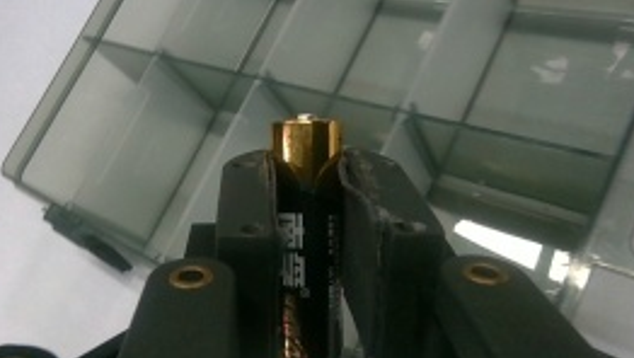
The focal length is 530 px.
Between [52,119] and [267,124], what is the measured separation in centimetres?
9.4

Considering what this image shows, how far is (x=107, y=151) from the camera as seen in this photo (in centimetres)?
17.8

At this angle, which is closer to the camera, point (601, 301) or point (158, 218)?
point (601, 301)

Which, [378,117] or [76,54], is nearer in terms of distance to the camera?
[378,117]

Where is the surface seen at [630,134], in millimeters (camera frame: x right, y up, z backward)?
(64, 9, -114)

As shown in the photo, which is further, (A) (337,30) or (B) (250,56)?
(B) (250,56)

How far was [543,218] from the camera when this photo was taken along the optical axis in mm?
153

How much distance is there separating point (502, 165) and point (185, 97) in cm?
11.8

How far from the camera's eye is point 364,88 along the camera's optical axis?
19.5cm

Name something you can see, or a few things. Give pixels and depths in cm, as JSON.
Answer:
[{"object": "battery", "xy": [306, 255], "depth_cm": 9.2}]

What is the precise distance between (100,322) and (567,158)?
0.172 metres

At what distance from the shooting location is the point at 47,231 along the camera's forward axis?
23.2cm

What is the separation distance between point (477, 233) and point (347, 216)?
79 millimetres

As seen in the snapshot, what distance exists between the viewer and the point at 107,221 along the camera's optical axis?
0.602 feet

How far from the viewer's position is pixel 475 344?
2.46 inches

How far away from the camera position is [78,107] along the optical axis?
0.684 feet

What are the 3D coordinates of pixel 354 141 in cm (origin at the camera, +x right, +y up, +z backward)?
(1.1, 1.1, -16.6)

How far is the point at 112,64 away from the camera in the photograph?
8.62 inches
